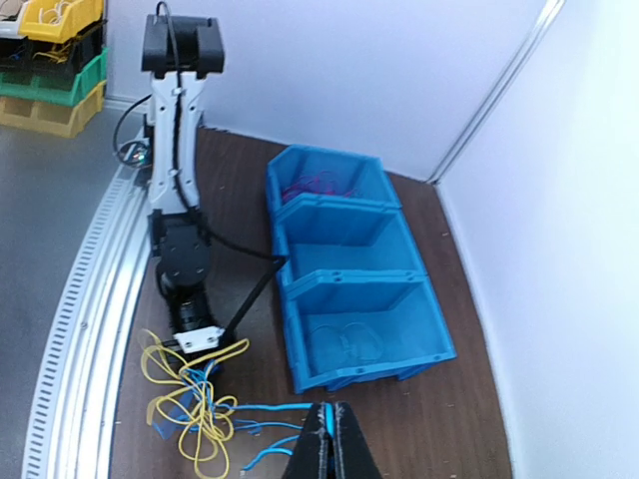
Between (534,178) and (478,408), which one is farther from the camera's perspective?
(534,178)

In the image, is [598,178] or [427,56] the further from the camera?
[427,56]

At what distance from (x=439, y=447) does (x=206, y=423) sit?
392 millimetres

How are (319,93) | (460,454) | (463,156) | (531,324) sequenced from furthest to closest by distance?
(463,156)
(319,93)
(531,324)
(460,454)

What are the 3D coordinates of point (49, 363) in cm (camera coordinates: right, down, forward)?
(-39.8, 18.3, 35.4)

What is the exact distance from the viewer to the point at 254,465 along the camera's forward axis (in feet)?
1.282

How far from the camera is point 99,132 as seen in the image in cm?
64.5

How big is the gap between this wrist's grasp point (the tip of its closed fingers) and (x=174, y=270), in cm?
29.1

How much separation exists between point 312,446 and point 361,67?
83.2 centimetres

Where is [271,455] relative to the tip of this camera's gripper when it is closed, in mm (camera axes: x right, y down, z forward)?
(-77, 255, 315)

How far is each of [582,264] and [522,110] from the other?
421mm

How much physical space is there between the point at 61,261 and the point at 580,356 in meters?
0.930

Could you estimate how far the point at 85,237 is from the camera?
0.496 meters

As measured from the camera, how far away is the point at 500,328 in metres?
0.683

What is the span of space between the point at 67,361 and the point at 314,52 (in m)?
0.789

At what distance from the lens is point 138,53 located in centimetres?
64.8

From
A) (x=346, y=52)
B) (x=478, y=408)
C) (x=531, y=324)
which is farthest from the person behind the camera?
(x=346, y=52)

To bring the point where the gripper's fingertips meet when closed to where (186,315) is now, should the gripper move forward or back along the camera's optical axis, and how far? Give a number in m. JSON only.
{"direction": "forward", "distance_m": 0.297}

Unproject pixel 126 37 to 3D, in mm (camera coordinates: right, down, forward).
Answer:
(-468, -472, 609)

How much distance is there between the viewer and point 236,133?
88.1cm

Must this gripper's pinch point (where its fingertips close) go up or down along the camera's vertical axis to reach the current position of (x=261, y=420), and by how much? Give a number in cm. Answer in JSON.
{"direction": "down", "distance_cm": 21.1}

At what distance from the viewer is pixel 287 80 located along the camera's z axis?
0.773 meters

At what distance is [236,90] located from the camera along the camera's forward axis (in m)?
0.783

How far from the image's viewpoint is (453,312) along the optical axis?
696mm

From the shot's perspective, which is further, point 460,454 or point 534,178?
point 534,178

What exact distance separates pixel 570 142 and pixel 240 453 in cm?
83.0

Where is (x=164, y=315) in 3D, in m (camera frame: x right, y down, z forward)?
(-0.249, 0.122, 0.478)
